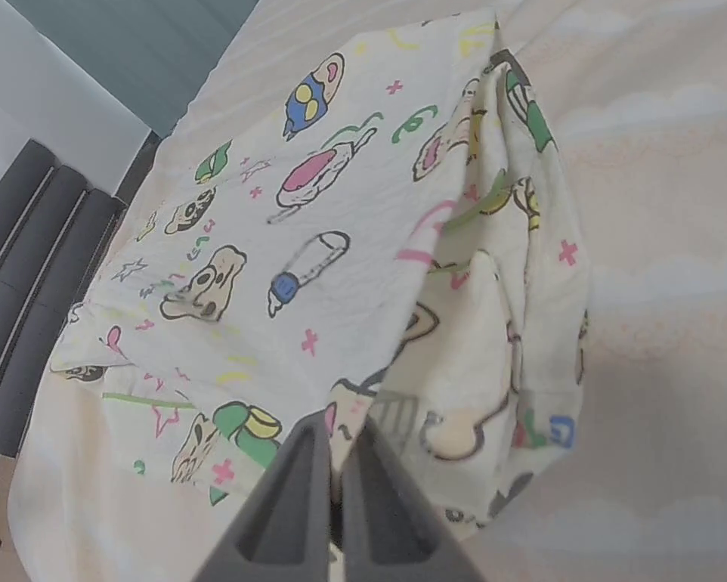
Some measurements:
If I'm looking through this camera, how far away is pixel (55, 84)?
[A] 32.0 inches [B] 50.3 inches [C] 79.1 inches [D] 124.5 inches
B
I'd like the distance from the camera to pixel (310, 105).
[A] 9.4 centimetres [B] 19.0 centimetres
B
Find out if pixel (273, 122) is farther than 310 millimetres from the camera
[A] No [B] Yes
A
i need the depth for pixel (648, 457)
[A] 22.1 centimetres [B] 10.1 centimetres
B
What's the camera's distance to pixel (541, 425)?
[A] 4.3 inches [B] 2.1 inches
A
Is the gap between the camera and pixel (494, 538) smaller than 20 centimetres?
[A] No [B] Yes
B
